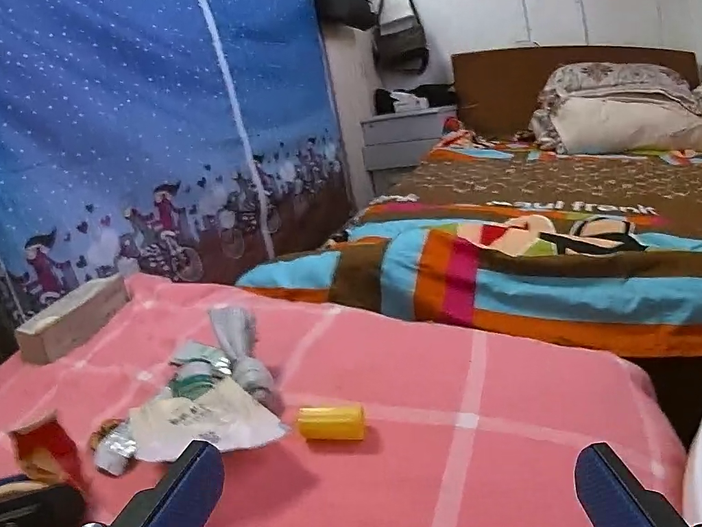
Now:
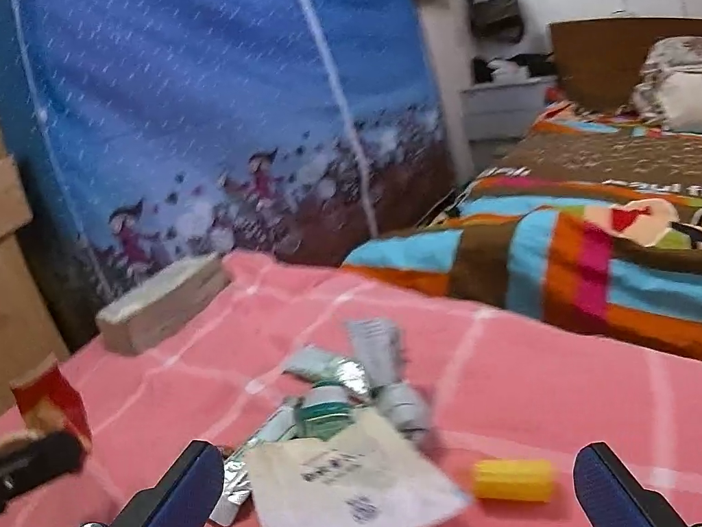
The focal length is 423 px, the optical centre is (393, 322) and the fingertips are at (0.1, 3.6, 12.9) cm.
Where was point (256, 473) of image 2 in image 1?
[136, 422]
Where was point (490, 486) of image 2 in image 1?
[310, 426]
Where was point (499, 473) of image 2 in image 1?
[316, 416]
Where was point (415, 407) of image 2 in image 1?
[259, 373]
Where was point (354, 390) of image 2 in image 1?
[220, 370]
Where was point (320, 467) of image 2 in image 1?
[182, 414]
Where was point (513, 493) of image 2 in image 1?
[333, 433]
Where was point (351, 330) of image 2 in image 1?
[214, 319]
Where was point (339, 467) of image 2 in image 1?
[196, 413]
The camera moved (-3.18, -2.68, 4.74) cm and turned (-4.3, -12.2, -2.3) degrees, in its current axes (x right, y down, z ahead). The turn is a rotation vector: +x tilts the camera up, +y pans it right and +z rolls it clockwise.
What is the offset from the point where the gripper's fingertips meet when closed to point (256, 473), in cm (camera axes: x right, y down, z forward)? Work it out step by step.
In image 1: (136, 422)
Lens distortion: significant, but it mostly cancels in the depth
With the camera's turn undone = (136, 422) rotated by (4.3, 12.2, 2.3) degrees = (246, 373)
Disparity in y = 373 − 473 = -100 px
Pixels from centre = 373 − 322 = 51 px
Depth = (focal length × move down − pixels from centre × move ahead) ÷ disparity = (423 × (-2.68) − 51 × 4.74) ÷ (-100) = (-1133.64 − 241.74) ÷ (-100) = -1375.38 ÷ (-100) = 13.8 cm
Right of the camera ≈ -4.8 cm
Down from the camera ≈ 5.3 cm
Offset = (right, down, depth) − fingertips = (-4.8, 5.3, 13.8) − (0.1, 3.6, 12.9) = (-4.9, 1.7, 0.9) cm
Would the fingertips close on that exact spot? no
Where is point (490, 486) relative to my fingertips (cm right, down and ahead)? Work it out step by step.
In image 1: (310, 426)
Lens distortion: too large to triangulate
Depth ≈ 14.0 cm
Right of the camera ≈ 3.5 cm
Down from the camera ≈ 5.9 cm
Offset = (right, down, depth) − fingertips = (3.5, 5.9, 14.0) − (0.1, 3.6, 12.9) = (3.4, 2.3, 1.1) cm
Would the fingertips close on that exact spot? no
